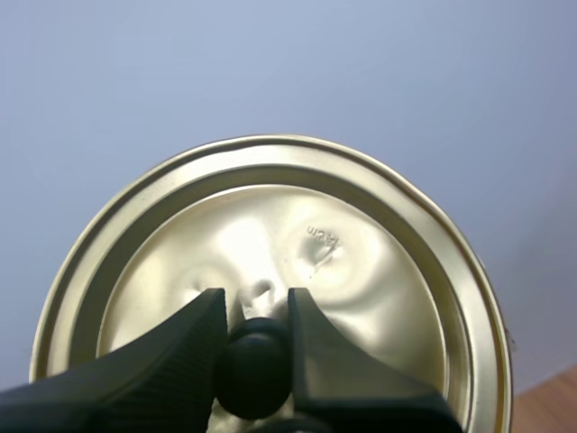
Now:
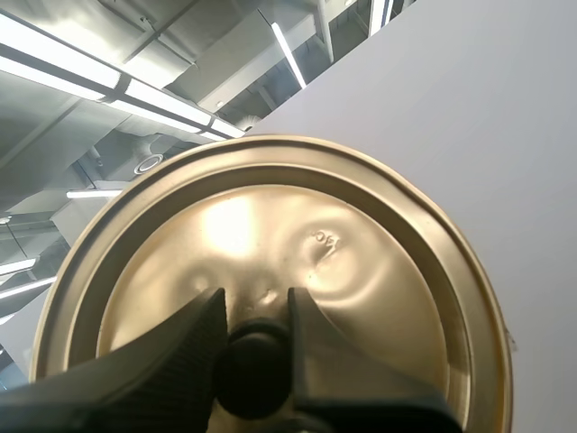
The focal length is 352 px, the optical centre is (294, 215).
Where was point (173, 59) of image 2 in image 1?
out of view
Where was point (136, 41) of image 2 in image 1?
out of view
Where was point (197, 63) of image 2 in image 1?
out of view
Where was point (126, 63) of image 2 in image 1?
out of view
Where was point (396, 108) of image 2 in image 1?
out of view
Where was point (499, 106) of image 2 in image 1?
out of view
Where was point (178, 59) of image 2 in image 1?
out of view
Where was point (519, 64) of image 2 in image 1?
out of view
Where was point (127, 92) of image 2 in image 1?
out of view
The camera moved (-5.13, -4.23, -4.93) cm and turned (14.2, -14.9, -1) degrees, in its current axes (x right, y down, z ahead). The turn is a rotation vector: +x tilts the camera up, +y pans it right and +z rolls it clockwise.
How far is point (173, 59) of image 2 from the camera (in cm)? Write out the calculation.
In image 1: out of view, so can't triangulate
Estimated depth ≈ 125.3 cm
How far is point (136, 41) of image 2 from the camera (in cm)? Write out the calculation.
In image 1: out of view, so can't triangulate
Estimated depth ≈ 112.7 cm
